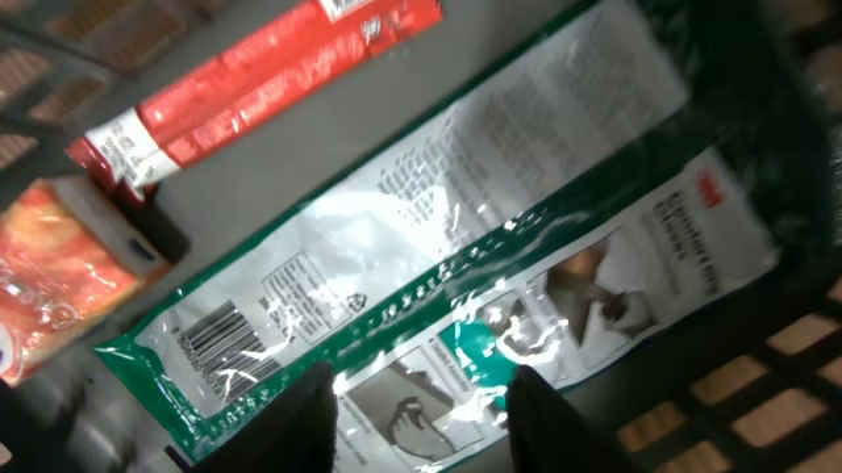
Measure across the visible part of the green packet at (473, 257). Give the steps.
Physical span ≈ 29.2 cm
Opposite edges: (172, 434), (788, 73)
Span in the image = √((788 − 172)² + (434 − 73)²) = 714 px
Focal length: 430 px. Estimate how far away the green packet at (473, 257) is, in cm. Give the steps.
Depth = focal length × physical span ÷ span in the image = 430 × 29.2 ÷ 714 = 17.6 cm
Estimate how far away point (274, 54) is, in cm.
16.3
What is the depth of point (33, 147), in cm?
16.1
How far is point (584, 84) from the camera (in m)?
0.160
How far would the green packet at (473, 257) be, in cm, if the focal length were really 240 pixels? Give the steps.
Depth = focal length × physical span ÷ span in the image = 240 × 29.2 ÷ 714 = 9.8 cm
